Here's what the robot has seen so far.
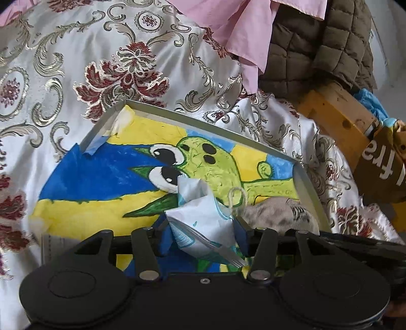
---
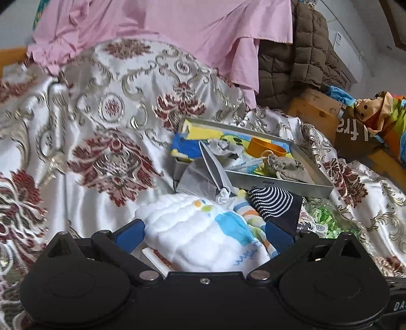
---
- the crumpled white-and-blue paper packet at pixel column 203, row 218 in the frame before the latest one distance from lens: 5.3 in
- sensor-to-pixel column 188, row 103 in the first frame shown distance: 13.8 in
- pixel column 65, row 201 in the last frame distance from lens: 5.7 in
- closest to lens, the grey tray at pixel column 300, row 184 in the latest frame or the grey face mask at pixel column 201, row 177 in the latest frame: the grey face mask
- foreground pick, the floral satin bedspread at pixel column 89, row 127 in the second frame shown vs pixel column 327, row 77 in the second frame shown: the floral satin bedspread at pixel column 89, row 127 in the second frame shown
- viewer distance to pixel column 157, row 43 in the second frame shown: 21.8 in
